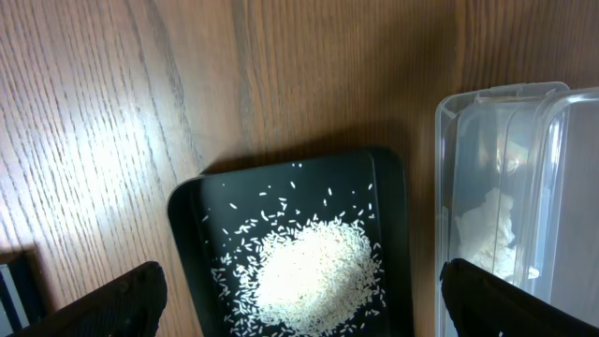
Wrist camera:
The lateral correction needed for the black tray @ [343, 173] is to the right.
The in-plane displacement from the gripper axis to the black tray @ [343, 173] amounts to 39 millimeters right and 55 millimeters down.
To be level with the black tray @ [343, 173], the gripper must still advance 179 millimeters.
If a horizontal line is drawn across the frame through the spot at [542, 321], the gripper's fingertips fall above it.
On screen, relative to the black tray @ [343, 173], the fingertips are lower.
